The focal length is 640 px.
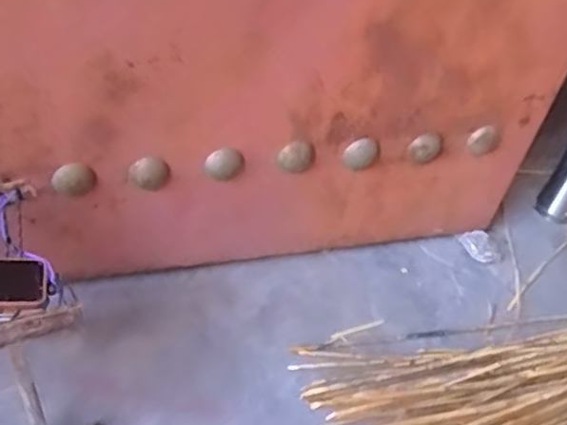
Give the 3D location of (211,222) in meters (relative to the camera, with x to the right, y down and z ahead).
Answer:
(-0.123, 0.018, 1.083)

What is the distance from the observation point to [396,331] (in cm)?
115.9

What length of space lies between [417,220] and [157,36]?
661mm

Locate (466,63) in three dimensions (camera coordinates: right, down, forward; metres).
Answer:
(0.281, -0.231, 0.999)

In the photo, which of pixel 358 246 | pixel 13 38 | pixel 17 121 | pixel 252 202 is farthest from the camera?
pixel 358 246

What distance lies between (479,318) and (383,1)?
62.2cm

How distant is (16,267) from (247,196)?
0.41 m

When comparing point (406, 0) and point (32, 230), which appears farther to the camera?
point (32, 230)

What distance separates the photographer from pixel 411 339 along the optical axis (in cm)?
114.5

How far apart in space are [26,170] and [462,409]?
29.37 inches

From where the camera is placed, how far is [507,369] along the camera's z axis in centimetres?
107.1

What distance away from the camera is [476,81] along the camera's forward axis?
1.04 metres

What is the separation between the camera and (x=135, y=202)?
3.287ft

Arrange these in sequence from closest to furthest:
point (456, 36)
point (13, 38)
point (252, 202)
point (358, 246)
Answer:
point (13, 38), point (456, 36), point (252, 202), point (358, 246)

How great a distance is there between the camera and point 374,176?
1.13 meters

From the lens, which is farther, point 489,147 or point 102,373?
point 489,147

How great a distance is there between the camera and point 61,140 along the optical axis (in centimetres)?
88.2

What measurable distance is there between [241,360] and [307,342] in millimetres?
124

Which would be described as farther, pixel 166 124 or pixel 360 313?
pixel 360 313

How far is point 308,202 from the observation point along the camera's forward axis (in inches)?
44.21

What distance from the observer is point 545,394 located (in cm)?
103.2

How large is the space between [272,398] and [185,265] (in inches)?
11.04

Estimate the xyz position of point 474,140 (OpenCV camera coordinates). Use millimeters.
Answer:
(331, -127, 1141)
